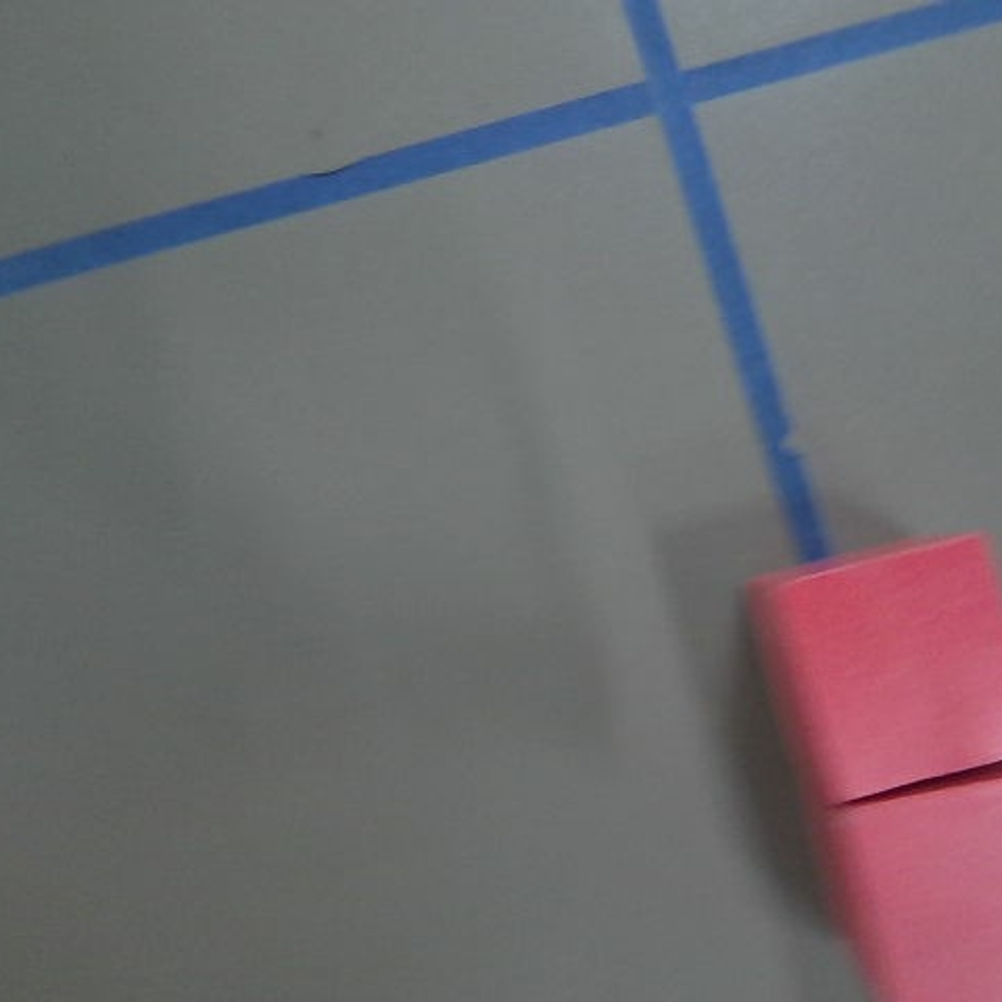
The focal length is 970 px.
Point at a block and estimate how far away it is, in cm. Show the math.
Position in the image: (892, 648)
Edge pixels: (867, 552), (929, 778)
Size in the image = √((929 − 867)² + (778 − 552)²) = 234 px
True size ≈ 5.2 cm
Distance = focal length × true size / size in the image = 970 × 5.2 / 234 = 21.6 cm
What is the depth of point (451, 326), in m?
0.267
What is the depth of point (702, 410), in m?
0.267
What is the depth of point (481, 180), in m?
0.269
